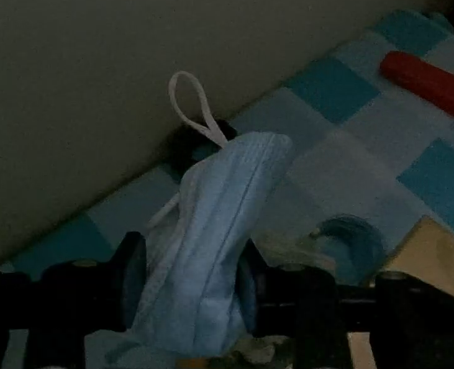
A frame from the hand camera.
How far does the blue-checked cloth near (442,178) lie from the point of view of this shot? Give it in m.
approx. 0.287 m
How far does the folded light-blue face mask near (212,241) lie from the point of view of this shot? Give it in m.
approx. 0.145 m
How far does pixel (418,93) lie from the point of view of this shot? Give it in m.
approx. 0.326 m
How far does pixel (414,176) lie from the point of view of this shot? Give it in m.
approx. 0.288 m
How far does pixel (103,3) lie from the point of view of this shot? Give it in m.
approx. 0.180 m
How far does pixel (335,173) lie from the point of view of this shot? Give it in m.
approx. 0.288 m
